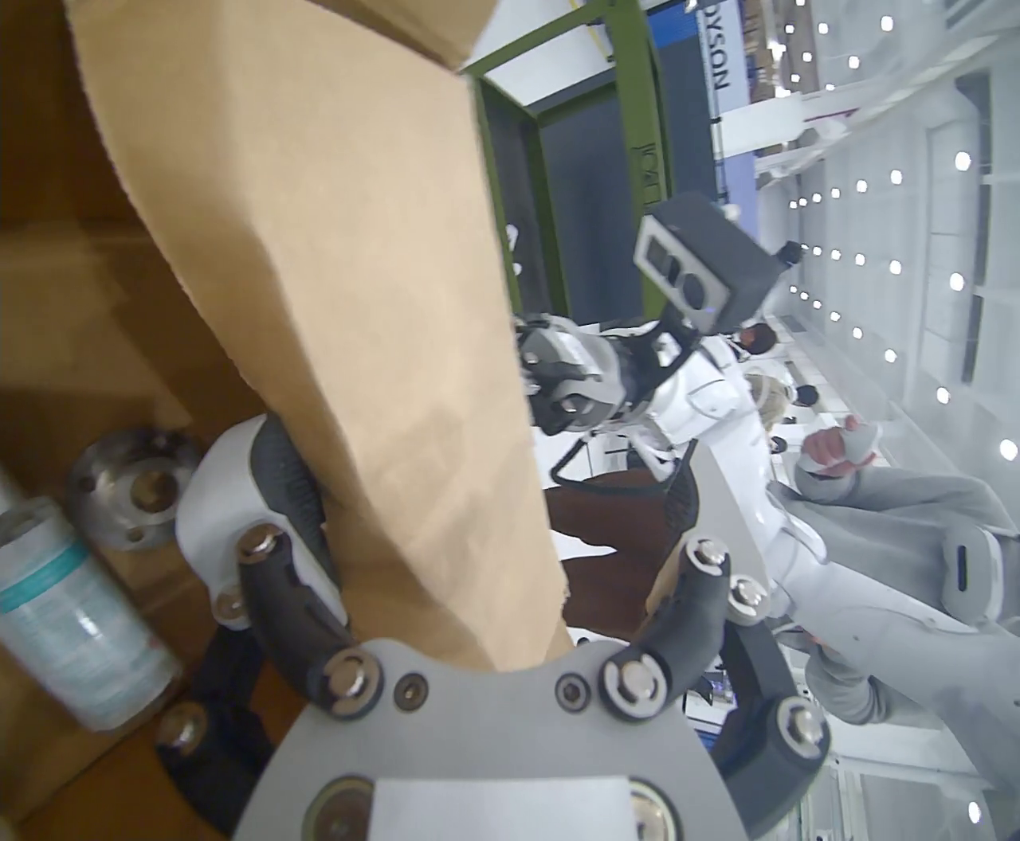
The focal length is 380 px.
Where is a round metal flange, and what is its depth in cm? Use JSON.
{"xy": [125, 486], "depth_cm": 14.0}
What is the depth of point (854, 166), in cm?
421.5
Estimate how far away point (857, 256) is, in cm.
454.9
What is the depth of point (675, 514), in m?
0.10
